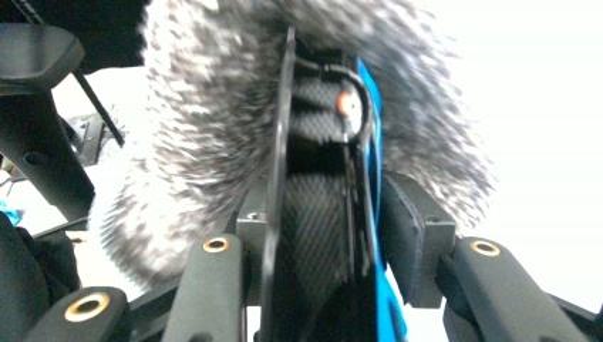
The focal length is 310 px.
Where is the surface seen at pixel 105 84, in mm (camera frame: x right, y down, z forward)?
(-940, -414, 1479)

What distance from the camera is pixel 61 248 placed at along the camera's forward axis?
315mm

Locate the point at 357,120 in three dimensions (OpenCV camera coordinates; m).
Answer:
(0.014, -0.012, 0.076)

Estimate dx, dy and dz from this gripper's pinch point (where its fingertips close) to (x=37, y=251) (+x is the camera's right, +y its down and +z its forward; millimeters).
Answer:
(-265, 72, 186)

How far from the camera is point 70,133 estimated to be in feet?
4.035

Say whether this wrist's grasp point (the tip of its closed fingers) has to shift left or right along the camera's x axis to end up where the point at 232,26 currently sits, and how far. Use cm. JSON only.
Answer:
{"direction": "left", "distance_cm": 2.9}

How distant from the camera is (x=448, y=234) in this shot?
0.217ft

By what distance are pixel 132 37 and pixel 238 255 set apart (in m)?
1.298

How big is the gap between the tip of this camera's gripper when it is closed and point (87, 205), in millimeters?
513

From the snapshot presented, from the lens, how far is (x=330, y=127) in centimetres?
7.6

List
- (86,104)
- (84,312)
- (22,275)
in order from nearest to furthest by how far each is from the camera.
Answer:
(84,312) → (22,275) → (86,104)

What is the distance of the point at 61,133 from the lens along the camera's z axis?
1.315 ft

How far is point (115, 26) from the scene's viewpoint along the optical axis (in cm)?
105.5

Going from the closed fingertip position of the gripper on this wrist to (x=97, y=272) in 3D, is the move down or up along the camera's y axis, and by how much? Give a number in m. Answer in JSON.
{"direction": "down", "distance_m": 0.090}

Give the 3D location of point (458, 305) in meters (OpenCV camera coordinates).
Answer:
(0.031, 0.027, 0.061)

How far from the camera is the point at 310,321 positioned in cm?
6.9

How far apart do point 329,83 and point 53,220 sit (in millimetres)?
1327

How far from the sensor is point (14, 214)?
1047mm

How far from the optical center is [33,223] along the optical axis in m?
1.061

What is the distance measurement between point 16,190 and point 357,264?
152.4 centimetres

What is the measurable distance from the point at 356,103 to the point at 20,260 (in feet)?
1.001

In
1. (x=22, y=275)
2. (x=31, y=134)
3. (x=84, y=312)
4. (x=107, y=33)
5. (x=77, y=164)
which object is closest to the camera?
(x=84, y=312)

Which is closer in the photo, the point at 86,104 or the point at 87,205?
the point at 87,205

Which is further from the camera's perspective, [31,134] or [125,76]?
[125,76]

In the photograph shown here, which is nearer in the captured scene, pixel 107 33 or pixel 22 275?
pixel 22 275

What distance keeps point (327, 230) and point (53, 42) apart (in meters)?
0.373

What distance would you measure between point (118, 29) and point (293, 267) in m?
1.288
